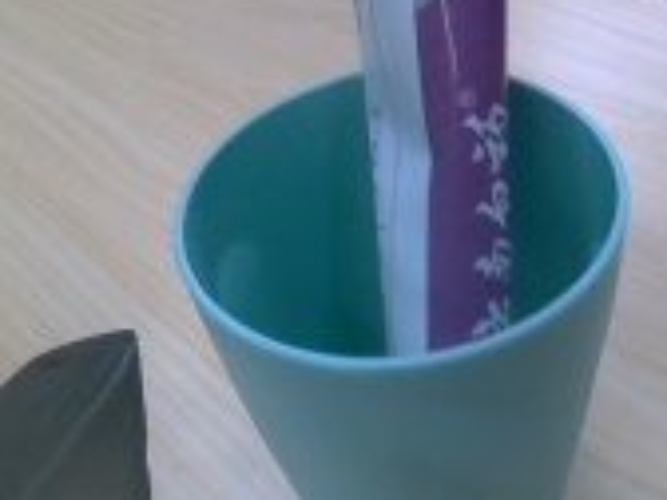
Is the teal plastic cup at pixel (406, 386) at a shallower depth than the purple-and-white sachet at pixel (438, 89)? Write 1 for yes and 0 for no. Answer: 1
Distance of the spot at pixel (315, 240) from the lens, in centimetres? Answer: 21 cm
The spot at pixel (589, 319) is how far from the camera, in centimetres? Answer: 15 cm
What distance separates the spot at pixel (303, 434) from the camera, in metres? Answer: 0.16 m
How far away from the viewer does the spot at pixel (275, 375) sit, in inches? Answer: 6 in
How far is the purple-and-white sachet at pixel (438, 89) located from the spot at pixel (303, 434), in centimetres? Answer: 7 cm
